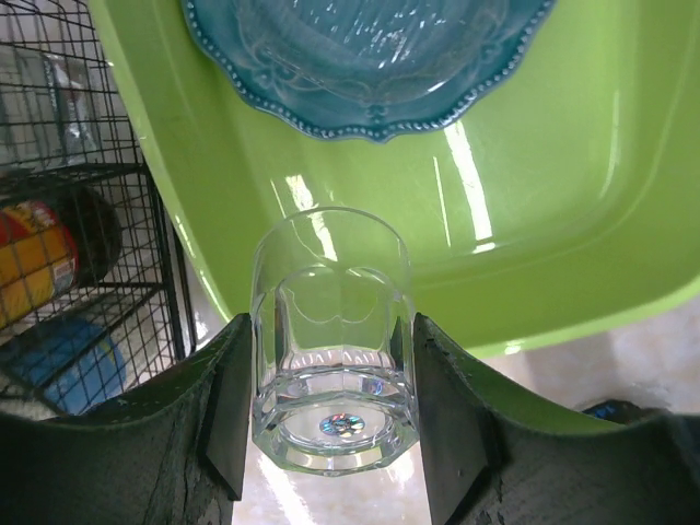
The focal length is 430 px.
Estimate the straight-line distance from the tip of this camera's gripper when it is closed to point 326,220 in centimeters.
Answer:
3.6

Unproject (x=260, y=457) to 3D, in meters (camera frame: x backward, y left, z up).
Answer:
(-0.364, 0.076, -0.164)

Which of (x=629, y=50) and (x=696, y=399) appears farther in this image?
(x=696, y=399)

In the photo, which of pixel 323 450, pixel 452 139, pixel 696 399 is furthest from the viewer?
pixel 696 399

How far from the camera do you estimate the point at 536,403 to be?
77 mm

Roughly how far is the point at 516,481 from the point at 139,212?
27.0 cm

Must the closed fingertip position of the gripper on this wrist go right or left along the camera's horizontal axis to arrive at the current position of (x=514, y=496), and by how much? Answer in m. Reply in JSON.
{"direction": "right", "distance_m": 0.028}

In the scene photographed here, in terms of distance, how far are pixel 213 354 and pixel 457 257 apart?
0.214m

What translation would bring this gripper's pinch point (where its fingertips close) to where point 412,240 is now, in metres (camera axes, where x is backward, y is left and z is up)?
(-0.138, -0.046, 0.037)

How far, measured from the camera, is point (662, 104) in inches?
9.13

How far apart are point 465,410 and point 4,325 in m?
0.196

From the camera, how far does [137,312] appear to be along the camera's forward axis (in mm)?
260

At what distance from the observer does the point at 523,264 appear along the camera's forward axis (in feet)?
0.906

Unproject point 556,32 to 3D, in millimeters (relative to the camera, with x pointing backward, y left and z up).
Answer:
(-240, -117, 132)

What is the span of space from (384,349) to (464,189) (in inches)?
7.20

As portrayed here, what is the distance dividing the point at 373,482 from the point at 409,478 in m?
0.031

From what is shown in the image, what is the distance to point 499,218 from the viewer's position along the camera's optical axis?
0.915ft

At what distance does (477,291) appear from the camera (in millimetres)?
265

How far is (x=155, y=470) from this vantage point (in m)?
0.062

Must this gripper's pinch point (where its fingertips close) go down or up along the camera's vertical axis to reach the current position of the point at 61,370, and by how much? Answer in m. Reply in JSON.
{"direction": "down", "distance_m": 0.027}

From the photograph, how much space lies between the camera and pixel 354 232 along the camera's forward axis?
14.5 cm

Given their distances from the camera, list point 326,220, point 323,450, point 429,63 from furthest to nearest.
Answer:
point 429,63 > point 326,220 > point 323,450

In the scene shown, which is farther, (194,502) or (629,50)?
(629,50)

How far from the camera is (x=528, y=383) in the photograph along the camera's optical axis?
12.87 inches

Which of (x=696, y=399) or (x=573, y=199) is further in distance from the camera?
(x=696, y=399)

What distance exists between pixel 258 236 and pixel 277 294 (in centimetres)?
14.8

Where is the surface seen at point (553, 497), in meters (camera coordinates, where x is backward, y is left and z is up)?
(-0.055, -0.027, -0.030)
